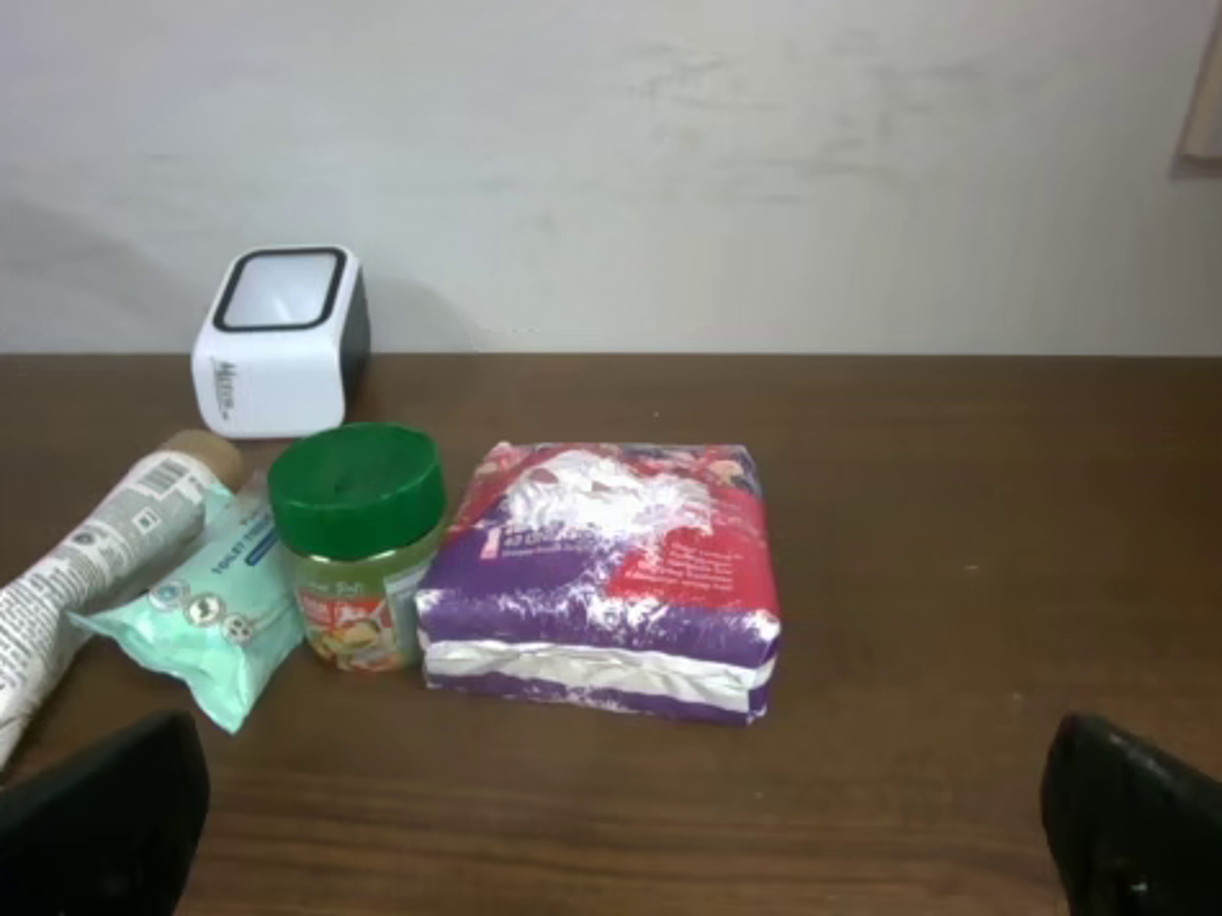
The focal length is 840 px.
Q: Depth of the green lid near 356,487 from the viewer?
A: 31.0 cm.
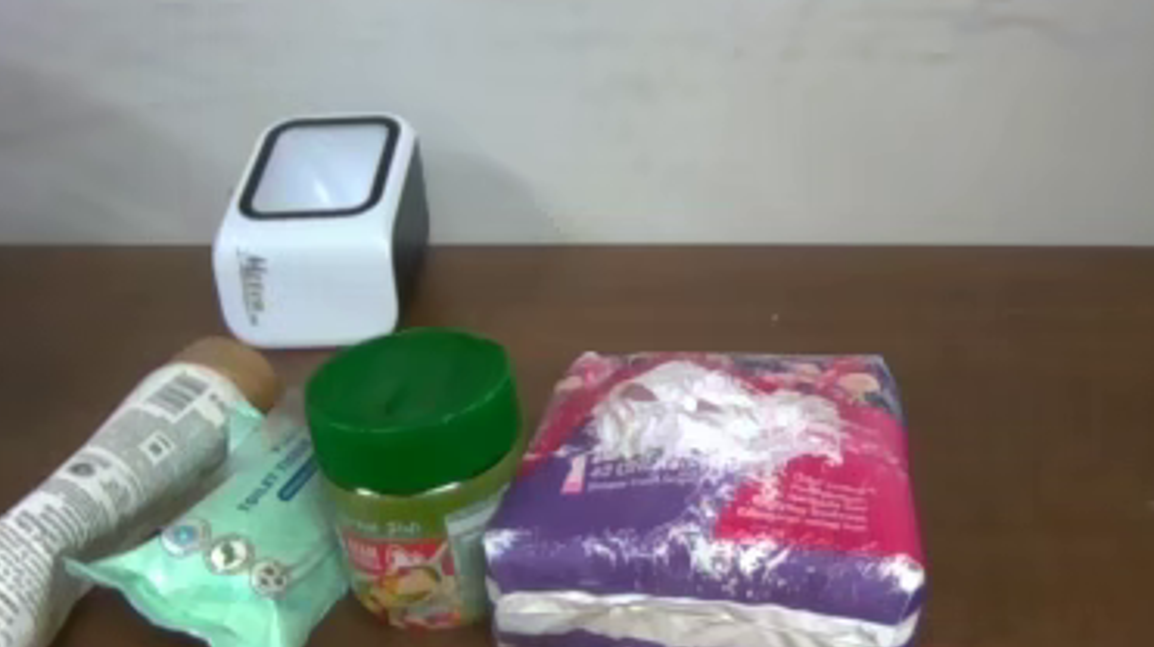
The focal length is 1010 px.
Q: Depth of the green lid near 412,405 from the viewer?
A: 31.0 cm.
